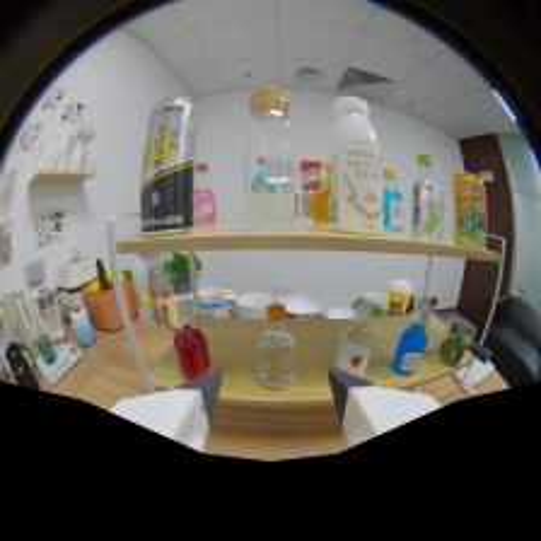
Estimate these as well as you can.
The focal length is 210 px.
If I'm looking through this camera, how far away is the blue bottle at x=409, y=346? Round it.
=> ~20 centimeters
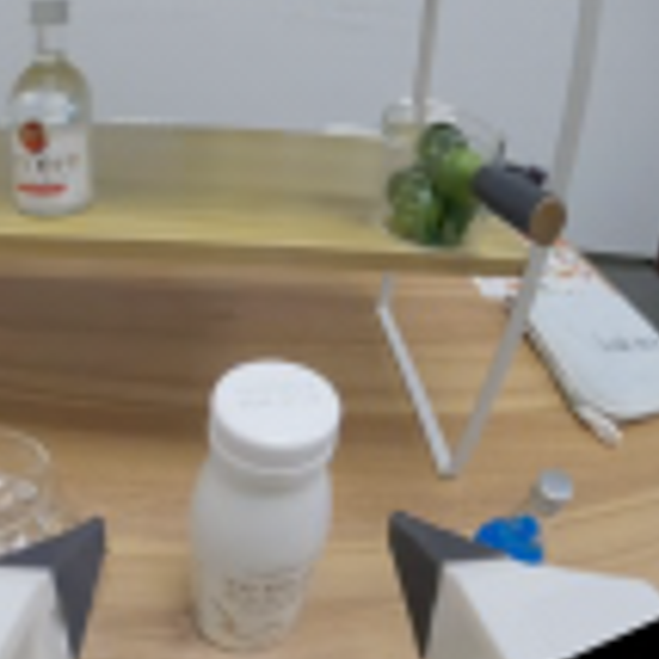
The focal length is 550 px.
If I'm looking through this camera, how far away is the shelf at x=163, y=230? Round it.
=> ~22 centimeters
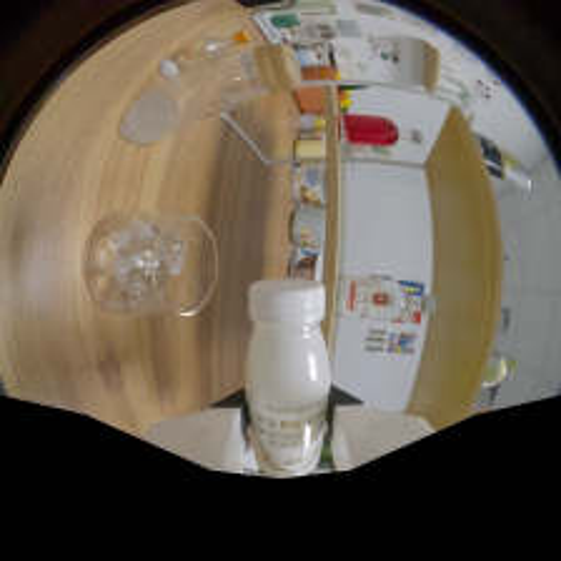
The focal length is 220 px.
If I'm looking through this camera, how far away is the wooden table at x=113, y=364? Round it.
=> ~14 centimeters
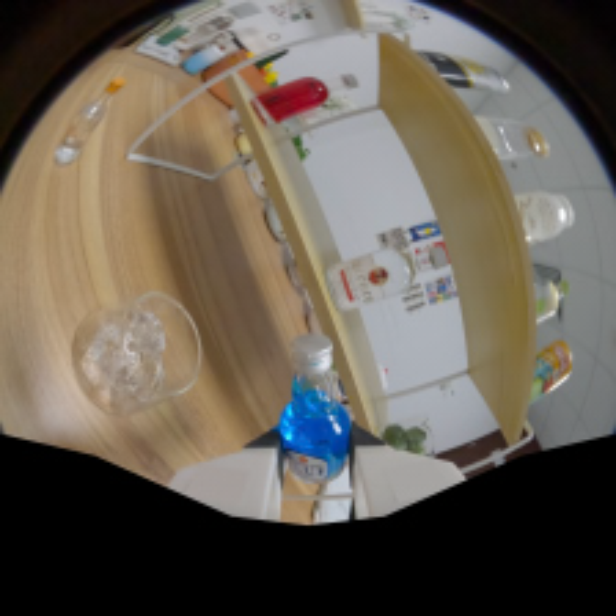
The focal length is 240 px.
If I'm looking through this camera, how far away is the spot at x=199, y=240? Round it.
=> ~30 centimeters
